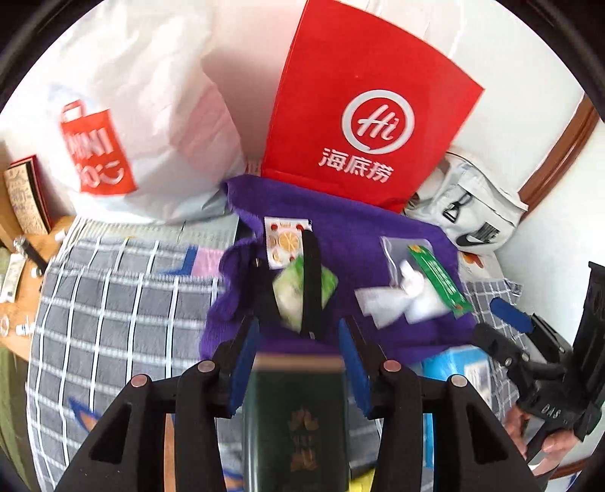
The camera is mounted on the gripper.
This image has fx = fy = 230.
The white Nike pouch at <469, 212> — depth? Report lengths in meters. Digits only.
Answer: 0.322
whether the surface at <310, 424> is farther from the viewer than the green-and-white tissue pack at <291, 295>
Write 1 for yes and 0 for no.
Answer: 0
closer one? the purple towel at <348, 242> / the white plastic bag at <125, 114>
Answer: white plastic bag
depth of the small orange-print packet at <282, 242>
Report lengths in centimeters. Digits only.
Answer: 27.5
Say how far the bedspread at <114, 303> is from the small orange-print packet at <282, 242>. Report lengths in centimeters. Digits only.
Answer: 20.7
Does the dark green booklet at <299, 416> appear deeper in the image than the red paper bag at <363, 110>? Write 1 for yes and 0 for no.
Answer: 0
